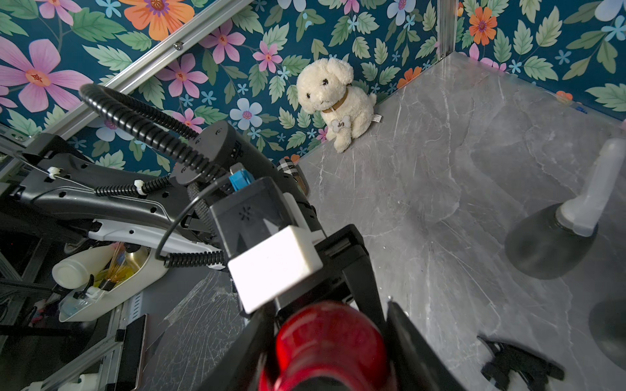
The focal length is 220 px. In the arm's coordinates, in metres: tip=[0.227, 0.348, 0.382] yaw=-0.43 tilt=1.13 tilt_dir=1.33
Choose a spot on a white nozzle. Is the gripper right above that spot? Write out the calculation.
White nozzle: pixel (581, 210)
Where the gripper would land: (324, 316)
Offset right in the picture ≈ 0.220 m
Offset up in the picture ≈ 0.108 m
Picture right, in the arm's axes = (cos(yaw), sin(yaw)) = (cos(-0.43), sin(-0.43)) = (0.909, -0.417)
Picture up, in the arm's axes = (-sin(yaw), cos(yaw)) = (0.417, 0.909)
Move = offset right × picture right + offset up × picture up = 0.220 × (0.909, -0.417) + 0.108 × (0.417, 0.909) = (0.245, 0.006) m
New position = tip + move = (0.227, 0.348) + (0.245, 0.006) = (0.472, 0.354) m
Distance to move = √(0.245² + 0.006²) = 0.245 m
Lined up (within 0.02 m)? 0.245 ≥ 0.02, so no
